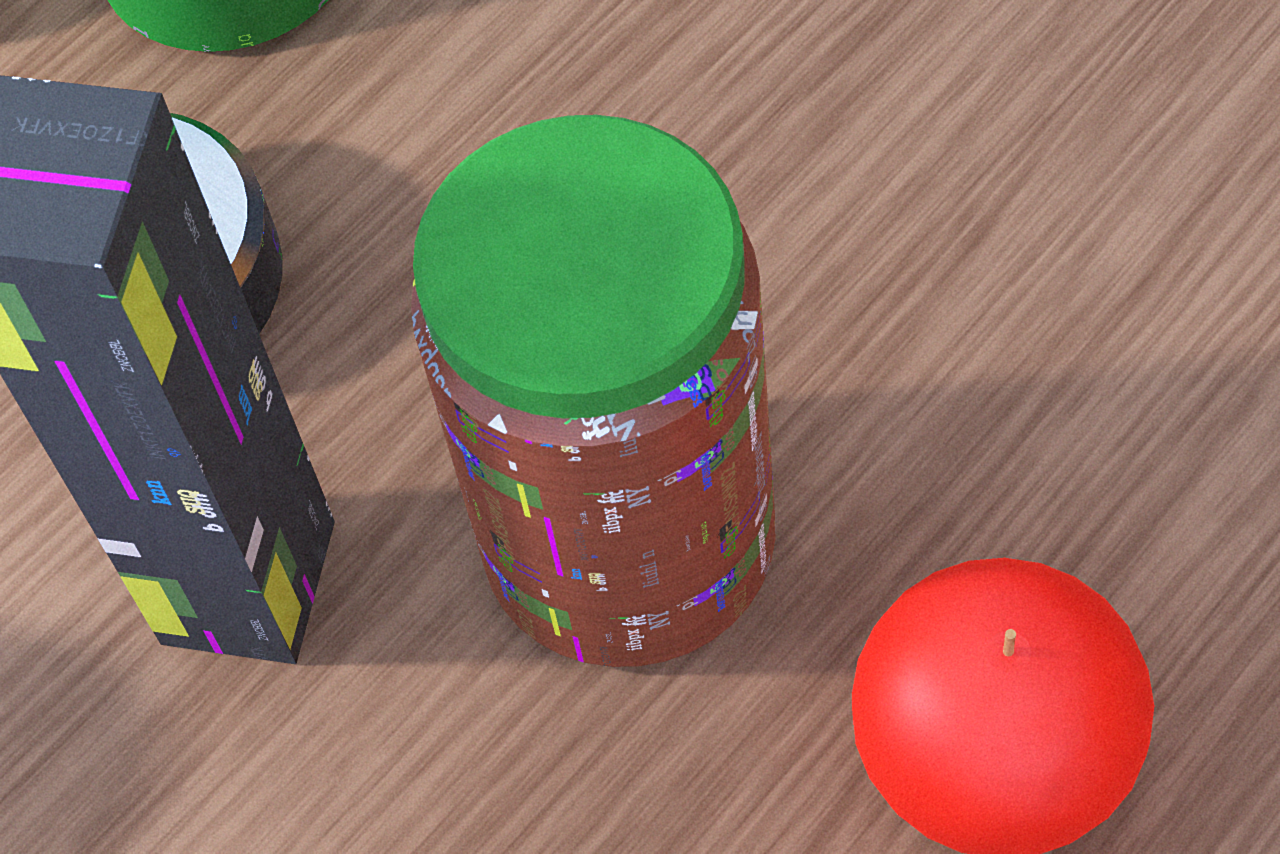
Query: Compute the depth of the jar at pixel (601, 384) in camera coordinates. Report lengths in cm.
Result: The camera is 55 centimetres from the jar at pixel (601, 384).
Query: Give an estimate of the distance between the spot at (737, 577) and the jar at pixel (601, 384). Report lengths in cm.
Result: Somewhere around 12 centimetres.
Query: Estimate, in the real 3D scene, the distance from the box at pixel (151, 372) to the spot at (678, 130). Report lengths in cm.
Result: Just about 26 centimetres.
Query: please estimate depth for the box at pixel (151, 372)
Report lengths in cm.
Result: Depth: 55 centimetres.
Query: Can you see whether the spot at (678, 130) or the spot at (737, 577) is farther from the camera?
Result: the spot at (678, 130)
Query: Camera distance of the spot at (481, 769) in cm?
Result: Depth: 66 centimetres.
Query: Estimate how far from the lens the spot at (147, 595) is. Report lengths in cm.
Result: About 66 centimetres.
Query: What distance separates the spot at (560, 85) from the camera in cm?
Result: That's 77 centimetres.
